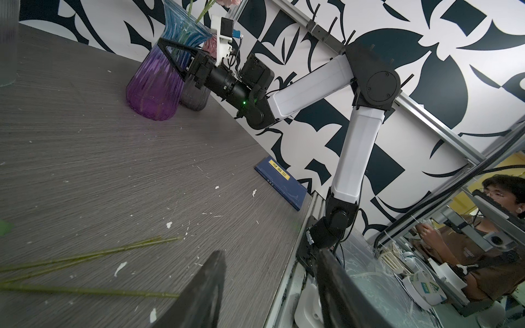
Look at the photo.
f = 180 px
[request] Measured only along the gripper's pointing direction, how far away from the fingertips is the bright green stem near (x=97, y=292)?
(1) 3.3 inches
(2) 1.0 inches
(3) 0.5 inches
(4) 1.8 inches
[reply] 4
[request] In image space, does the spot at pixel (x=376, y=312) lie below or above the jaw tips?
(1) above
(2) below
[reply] 2
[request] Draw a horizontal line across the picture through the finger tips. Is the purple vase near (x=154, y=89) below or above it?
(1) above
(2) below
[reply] 1
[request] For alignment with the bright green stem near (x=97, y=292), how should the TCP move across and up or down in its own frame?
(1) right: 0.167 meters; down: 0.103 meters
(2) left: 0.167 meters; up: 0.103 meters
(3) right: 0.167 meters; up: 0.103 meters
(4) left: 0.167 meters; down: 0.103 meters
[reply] 4
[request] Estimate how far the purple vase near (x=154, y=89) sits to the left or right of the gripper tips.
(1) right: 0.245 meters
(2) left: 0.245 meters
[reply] 2
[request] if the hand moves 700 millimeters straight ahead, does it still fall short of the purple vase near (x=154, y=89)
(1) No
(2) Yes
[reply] 1
